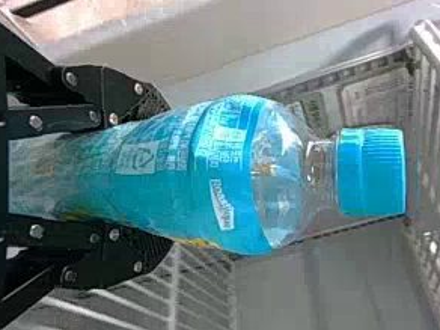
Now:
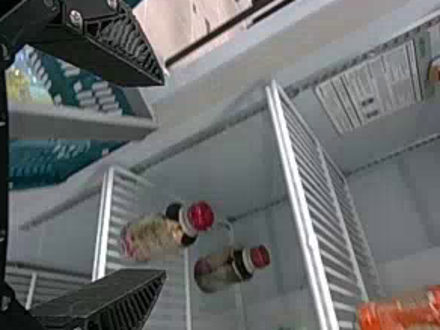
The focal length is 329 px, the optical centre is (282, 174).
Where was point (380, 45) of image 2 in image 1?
hidden
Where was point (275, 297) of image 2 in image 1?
out of view
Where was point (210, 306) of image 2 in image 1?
out of view
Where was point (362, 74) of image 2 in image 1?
hidden
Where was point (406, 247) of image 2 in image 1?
out of view
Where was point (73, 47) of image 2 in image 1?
moved
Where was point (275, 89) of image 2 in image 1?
hidden
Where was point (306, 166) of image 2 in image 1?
hidden
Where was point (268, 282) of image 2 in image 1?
out of view
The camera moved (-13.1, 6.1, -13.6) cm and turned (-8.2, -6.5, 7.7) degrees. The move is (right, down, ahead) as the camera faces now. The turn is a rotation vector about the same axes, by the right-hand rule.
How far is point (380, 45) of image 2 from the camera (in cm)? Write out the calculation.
Same point in image 1: hidden, so can't triangulate
Depth by eye ~ 41.7 cm
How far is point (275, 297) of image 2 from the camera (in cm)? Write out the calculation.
Same point in image 1: out of view, so can't triangulate
Depth by eye ~ 67.0 cm
